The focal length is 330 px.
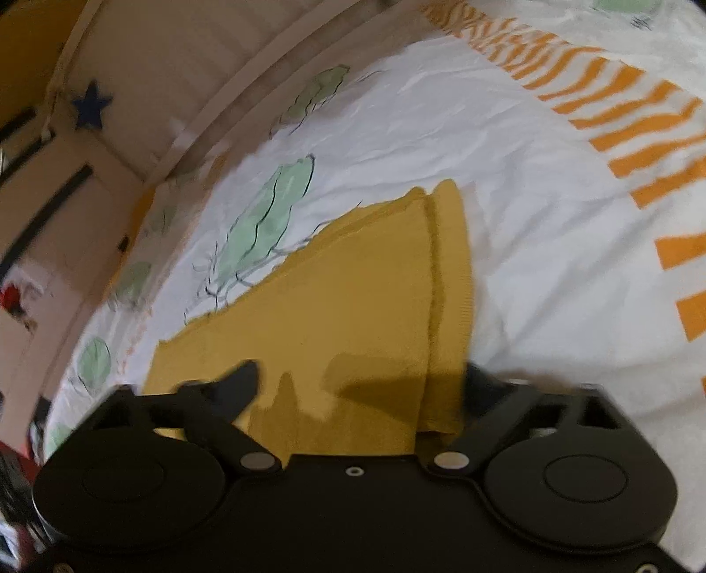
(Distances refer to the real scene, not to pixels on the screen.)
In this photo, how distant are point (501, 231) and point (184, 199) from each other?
105.2 centimetres

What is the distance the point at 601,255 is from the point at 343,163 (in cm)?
28.0

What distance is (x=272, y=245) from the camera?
1.100 feet

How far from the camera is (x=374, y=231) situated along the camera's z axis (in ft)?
0.660

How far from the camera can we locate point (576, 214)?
12.1 centimetres

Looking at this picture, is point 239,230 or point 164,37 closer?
point 239,230

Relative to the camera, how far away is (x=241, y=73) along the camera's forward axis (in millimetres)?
853

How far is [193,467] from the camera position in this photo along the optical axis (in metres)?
0.051

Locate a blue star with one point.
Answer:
(91,108)

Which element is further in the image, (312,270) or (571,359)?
(312,270)

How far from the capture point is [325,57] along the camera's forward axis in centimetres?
80.9

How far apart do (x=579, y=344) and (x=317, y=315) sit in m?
0.141

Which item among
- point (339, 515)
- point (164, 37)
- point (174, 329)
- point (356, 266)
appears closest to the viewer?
point (339, 515)

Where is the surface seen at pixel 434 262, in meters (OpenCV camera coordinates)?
(0.037, -0.013, 0.154)

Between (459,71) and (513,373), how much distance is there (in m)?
0.350

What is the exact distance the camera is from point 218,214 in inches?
25.92

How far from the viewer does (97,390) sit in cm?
57.6

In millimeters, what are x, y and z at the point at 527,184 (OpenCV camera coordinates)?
(90, -55, 151)
